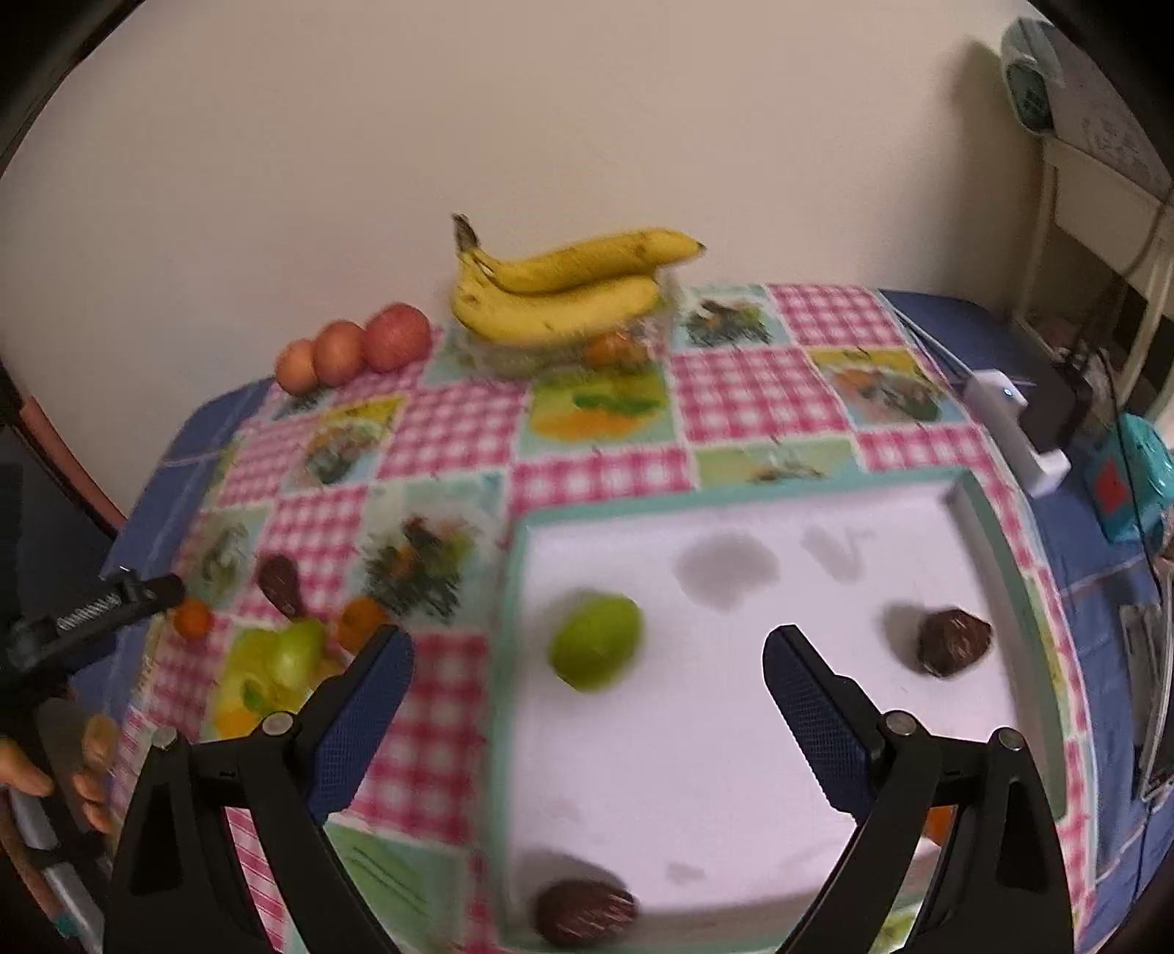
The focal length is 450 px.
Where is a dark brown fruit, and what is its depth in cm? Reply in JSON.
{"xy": [952, 637], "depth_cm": 15.8}
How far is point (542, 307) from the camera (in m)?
0.33
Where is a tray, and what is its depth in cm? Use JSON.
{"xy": [670, 783], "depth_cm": 18.0}
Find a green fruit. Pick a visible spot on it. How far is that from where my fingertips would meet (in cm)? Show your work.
Where the fingertips would meet: at (588, 628), depth ≈ 12.9 cm
Green fruit: at (593, 647), depth ≈ 19.5 cm
Forward = object depth − fingertip depth = 19.5 − 12.9 = 6.6 cm
Right of the fingertips ≈ 0.3 cm
Down from the fingertips ≈ 2.8 cm
Total distance = √(forward² + right² + down²) = √(6.6² + 0.3² + 2.8²) = 7.2 cm
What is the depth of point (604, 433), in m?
0.32
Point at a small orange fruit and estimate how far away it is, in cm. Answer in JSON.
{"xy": [360, 617], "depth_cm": 23.8}
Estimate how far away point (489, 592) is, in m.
0.27
